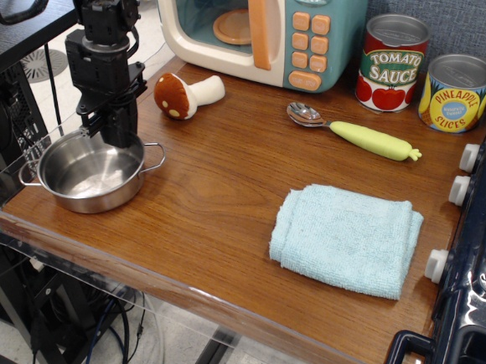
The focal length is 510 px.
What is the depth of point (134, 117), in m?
0.51
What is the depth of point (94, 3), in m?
0.42
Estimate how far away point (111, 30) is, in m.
0.43
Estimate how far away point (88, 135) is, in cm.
46.3
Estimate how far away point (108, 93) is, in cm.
47.0
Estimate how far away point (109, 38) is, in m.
0.44
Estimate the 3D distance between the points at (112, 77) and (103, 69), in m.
0.01
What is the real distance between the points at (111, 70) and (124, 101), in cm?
4.8
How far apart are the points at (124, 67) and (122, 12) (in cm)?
5.7
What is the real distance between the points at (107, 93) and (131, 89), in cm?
3.8
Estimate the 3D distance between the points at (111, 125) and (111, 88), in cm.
3.8
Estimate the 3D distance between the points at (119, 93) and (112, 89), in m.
0.009
